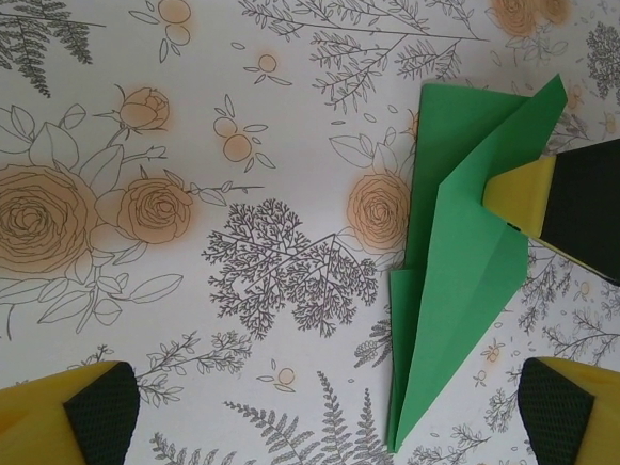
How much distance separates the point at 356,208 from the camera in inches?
8.03

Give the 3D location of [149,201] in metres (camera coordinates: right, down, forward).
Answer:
(-0.063, -0.012, 0.164)

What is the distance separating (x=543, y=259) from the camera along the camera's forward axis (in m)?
0.261

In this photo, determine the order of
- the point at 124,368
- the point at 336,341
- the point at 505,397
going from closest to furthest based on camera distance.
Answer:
the point at 124,368 < the point at 336,341 < the point at 505,397

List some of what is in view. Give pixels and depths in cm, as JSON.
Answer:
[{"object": "plane", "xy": [460, 278], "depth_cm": 20.5}]

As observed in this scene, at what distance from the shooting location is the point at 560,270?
0.880 feet

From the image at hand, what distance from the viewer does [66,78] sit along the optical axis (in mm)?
154

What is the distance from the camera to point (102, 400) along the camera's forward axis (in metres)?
0.082

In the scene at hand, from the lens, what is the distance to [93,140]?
0.157 m

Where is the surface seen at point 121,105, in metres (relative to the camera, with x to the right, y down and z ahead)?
(-0.073, -0.049, 0.161)

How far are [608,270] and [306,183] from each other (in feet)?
0.420

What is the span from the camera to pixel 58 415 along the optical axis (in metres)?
0.070

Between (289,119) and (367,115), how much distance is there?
1.70 inches

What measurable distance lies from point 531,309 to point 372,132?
0.152 meters

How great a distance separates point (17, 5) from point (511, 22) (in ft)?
0.863

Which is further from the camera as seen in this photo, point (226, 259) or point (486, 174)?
point (486, 174)

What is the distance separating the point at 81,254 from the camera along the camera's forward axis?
0.154 m

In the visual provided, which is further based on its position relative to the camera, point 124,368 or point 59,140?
point 59,140
